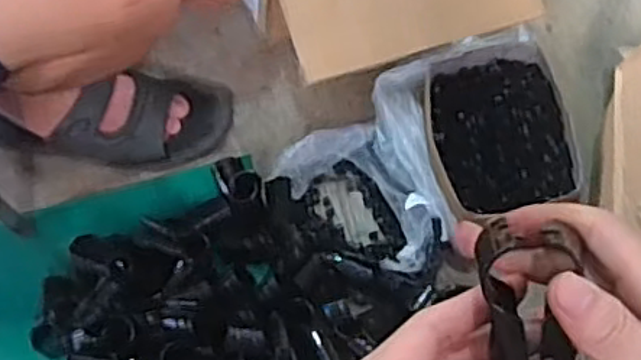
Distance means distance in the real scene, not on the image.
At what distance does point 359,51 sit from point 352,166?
0.426 ft

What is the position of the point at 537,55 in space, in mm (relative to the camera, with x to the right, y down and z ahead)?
(244, -139, 898)

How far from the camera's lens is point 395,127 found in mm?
878

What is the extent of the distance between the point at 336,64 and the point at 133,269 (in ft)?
0.98

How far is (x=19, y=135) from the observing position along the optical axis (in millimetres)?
976

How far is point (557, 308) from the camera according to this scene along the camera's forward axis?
0.30 metres

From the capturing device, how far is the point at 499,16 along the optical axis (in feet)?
3.08

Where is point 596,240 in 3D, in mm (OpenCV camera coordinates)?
(115, 25, 329)

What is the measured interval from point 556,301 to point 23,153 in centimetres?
79.4

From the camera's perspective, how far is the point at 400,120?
88.0cm

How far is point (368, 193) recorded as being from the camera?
92.1 centimetres

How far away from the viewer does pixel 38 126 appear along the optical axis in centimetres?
94.6

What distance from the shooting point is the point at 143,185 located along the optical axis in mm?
954

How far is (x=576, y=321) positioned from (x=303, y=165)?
0.64 metres

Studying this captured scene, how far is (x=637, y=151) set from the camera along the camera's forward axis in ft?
2.47

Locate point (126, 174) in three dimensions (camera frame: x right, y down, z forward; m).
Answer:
(-0.213, -0.006, 0.955)
